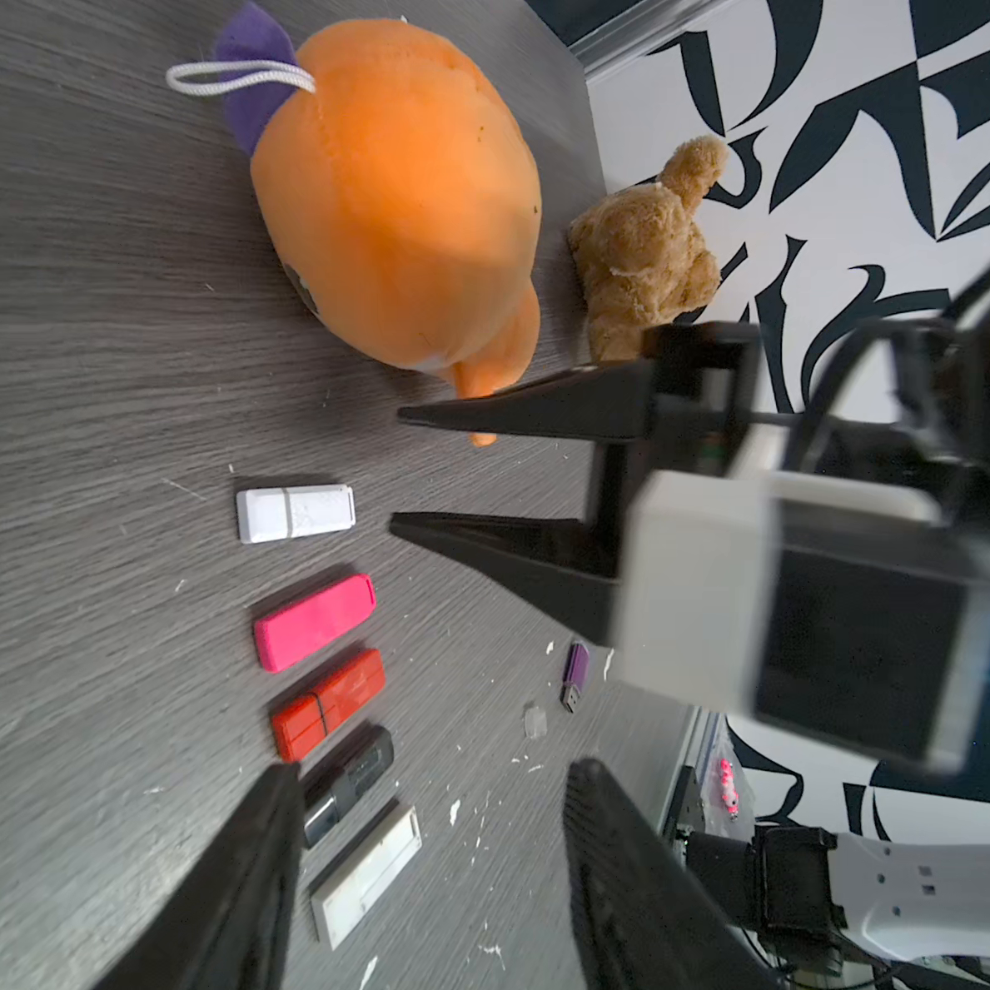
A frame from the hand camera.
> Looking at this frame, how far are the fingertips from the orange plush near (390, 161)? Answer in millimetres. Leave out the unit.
164
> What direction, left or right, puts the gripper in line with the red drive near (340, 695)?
left
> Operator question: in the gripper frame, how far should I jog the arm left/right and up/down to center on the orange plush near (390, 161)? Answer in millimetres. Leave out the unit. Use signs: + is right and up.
-11, 93
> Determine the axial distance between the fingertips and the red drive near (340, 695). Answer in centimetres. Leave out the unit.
10.0
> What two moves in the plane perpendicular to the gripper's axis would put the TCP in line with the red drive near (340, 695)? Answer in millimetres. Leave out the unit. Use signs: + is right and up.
-34, -83
